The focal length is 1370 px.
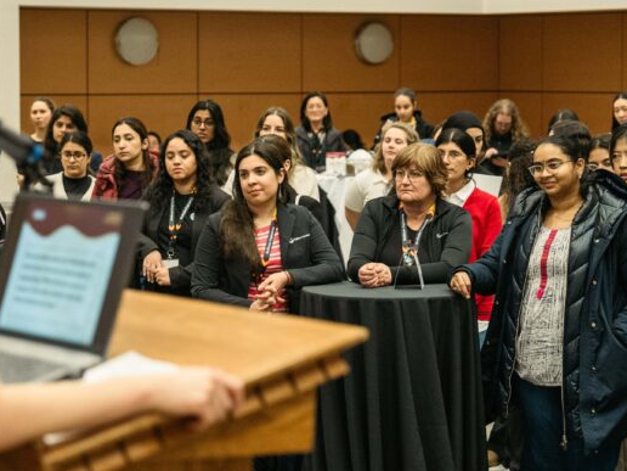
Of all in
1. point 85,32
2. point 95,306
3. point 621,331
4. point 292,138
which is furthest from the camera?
point 85,32

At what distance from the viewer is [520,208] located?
4.99m

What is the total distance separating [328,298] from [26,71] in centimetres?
981

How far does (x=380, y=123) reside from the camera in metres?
15.2

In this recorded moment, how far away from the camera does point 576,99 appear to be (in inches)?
627

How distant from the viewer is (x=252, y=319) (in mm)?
2322

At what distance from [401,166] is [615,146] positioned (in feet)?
3.20

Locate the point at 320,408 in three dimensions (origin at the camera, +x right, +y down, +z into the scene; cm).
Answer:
(2, 59, 474)

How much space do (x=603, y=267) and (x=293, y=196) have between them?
1962mm

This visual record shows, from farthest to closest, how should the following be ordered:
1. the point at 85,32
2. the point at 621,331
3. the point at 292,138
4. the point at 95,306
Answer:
the point at 85,32 > the point at 292,138 > the point at 621,331 > the point at 95,306

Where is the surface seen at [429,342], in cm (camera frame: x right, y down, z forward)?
(38, 35, 457)

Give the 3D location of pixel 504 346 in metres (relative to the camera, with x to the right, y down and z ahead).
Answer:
(0.68, 0.39, 4.90)

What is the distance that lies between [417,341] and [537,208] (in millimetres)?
735

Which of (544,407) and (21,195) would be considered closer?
(21,195)

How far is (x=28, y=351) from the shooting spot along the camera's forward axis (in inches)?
83.2

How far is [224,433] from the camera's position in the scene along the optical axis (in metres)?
2.12

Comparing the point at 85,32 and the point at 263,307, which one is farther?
the point at 85,32

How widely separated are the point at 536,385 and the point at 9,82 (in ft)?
29.8

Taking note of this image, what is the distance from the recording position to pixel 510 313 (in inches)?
193

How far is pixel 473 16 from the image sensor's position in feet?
54.6

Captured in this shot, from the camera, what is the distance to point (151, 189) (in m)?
6.71

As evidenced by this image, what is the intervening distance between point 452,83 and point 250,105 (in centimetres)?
275

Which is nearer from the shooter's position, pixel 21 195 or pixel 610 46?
pixel 21 195
